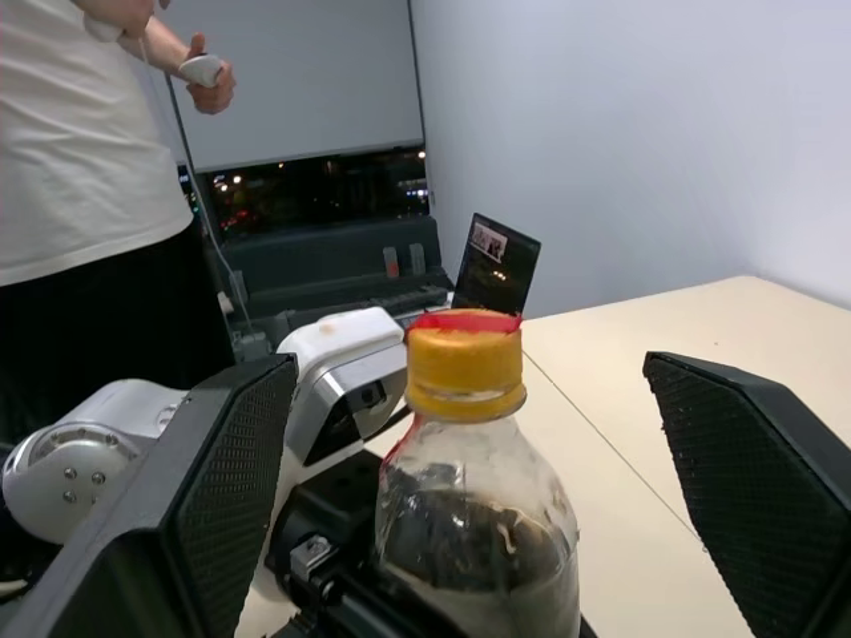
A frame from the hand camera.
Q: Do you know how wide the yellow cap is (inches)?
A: 1.0 inches.
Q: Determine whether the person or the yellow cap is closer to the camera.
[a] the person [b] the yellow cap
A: b
